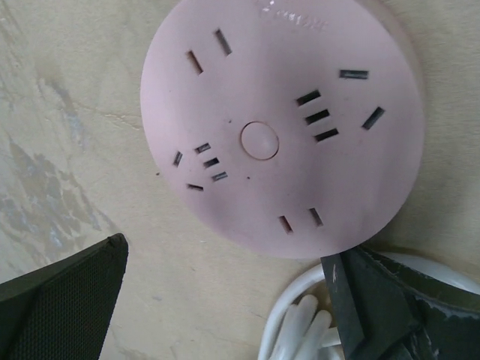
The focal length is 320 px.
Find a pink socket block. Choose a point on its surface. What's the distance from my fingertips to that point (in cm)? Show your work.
Where the fingertips would meet: at (229, 235), depth ≈ 14.8 cm
Pink socket block: at (282, 90), depth ≈ 9.7 cm
Forward = object depth - fingertip depth = 9.7 - 14.8 = -5.1 cm
Right of the fingertips ≈ 1.9 cm
Down from the fingertips ≈ -5.2 cm
Total distance = sqrt(forward^2 + right^2 + down^2) = sqrt((-5.1)^2 + 1.9^2 + (-5.2)^2) = 7.5 cm
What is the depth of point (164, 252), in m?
0.217
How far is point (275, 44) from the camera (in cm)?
9.2
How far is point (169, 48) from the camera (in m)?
0.105
